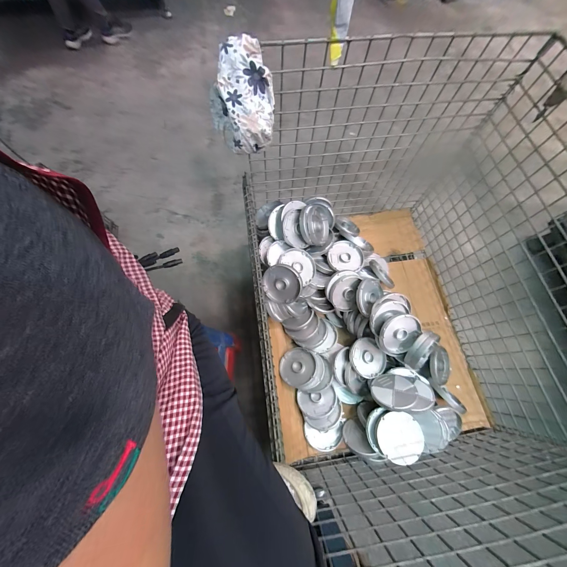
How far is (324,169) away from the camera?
0.878 m

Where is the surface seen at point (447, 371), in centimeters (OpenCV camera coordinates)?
(62.1, 33.4, 92.7)

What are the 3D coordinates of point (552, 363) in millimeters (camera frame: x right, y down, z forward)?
(753, 225, 684)

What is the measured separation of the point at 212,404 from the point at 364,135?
0.867m

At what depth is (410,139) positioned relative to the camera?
2.698ft

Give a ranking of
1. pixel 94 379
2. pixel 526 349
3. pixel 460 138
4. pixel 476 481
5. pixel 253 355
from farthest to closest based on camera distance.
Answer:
pixel 253 355 → pixel 460 138 → pixel 526 349 → pixel 476 481 → pixel 94 379

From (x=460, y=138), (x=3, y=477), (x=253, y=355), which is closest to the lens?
(x=3, y=477)

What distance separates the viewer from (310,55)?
0.564 m

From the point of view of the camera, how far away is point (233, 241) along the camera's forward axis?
1.283 metres

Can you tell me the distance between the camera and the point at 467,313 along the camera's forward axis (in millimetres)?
954

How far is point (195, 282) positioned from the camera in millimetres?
1202

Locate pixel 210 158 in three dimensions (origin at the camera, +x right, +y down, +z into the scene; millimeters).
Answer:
(-428, -736, 1440)

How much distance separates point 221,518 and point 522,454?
0.843 m

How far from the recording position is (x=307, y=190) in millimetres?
955

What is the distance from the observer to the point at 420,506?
0.513 metres

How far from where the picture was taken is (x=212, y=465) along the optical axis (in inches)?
11.33

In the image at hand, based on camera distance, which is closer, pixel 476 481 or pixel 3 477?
pixel 3 477

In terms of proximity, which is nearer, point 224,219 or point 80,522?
point 80,522

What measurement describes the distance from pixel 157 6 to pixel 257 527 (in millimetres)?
2832

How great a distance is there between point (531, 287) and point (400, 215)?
2.037ft

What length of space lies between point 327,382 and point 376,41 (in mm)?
954

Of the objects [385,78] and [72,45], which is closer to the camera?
[385,78]

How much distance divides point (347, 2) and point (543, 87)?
561 millimetres
